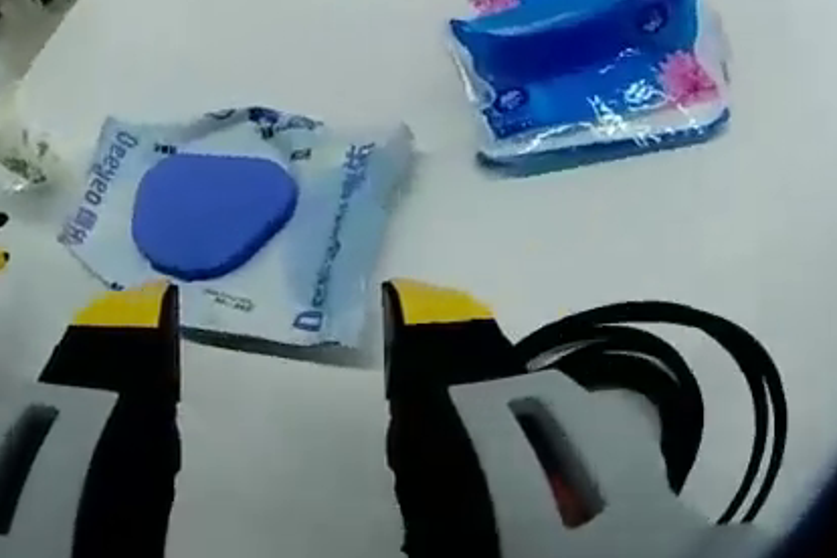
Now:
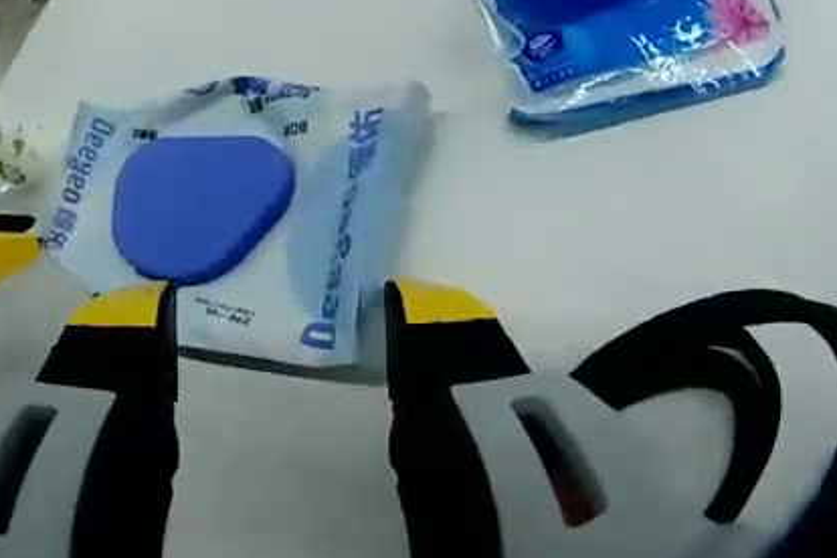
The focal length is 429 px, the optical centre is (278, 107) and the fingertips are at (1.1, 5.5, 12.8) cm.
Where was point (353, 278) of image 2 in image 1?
[339, 276]
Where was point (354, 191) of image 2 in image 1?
[345, 208]
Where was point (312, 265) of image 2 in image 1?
[306, 266]
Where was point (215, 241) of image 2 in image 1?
[224, 244]
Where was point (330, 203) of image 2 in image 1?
[325, 217]
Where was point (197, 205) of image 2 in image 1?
[211, 212]
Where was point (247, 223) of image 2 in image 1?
[253, 230]
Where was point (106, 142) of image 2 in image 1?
[128, 153]
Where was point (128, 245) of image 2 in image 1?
[146, 243]
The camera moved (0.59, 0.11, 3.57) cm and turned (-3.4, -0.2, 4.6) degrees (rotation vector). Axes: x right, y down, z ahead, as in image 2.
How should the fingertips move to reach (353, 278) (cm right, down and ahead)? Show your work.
Same point in image 1: (339, 276)
Lens distortion: small
Corrected for the turn = (339, 276) rotated by (3.4, 0.2, -4.6) degrees = (351, 242)
Parallax in y = 242 - 278 = -36 px
Pixels from centre = 242 - 107 = 135 px
Depth = (focal length * move down - pixels from centre * move ahead) / parallax = (429 * 0.11 - 135 * 3.57) / (-36) = (47.19 - 481.95) / (-36) = -434.76 / (-36) = 12.1 cm
Right of the camera ≈ 2.3 cm
Down from the camera ≈ 5.2 cm
Offset = (right, down, depth) - fingertips = (2.3, 5.2, 12.1) - (1.1, 5.5, 12.8) = (1.2, -0.3, -0.7) cm
Is that point where the fingertips would close? yes
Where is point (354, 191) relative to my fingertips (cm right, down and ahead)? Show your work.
Same point in image 1: (345, 208)
Lens distortion: too large to triangulate
Estimated depth ≈ 14.9 cm
Right of the camera = (x - centre x) * depth / focal length = (354 - 278) * 14.9 / 429 = 2.6 cm
Down from the camera = (y - centre y) * depth / focal length = (191 - 107) * 14.9 / 429 = 2.9 cm
Offset = (right, down, depth) - fingertips = (2.6, 2.9, 14.9) - (1.1, 5.5, 12.8) = (1.5, -2.6, 2.1) cm
Is that point where the fingertips would close? no
